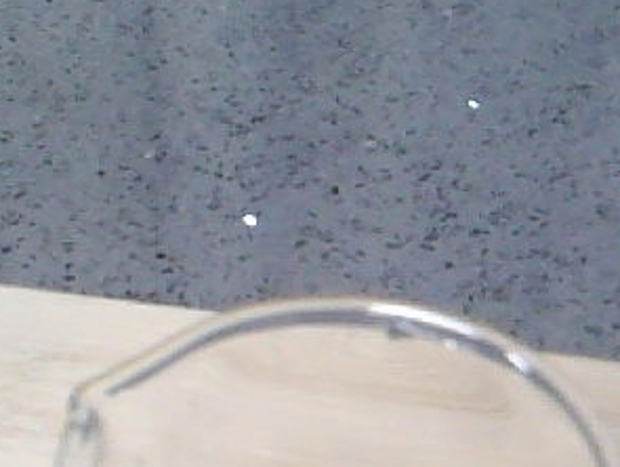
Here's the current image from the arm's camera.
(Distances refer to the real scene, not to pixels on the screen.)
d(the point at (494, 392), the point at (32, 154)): 19 centimeters
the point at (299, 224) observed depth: 25 centimeters
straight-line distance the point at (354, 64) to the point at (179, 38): 5 centimeters
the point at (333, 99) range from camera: 29 centimeters
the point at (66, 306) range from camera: 20 centimeters
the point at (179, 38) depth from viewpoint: 32 centimeters
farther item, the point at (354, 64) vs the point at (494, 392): The point at (354, 64)
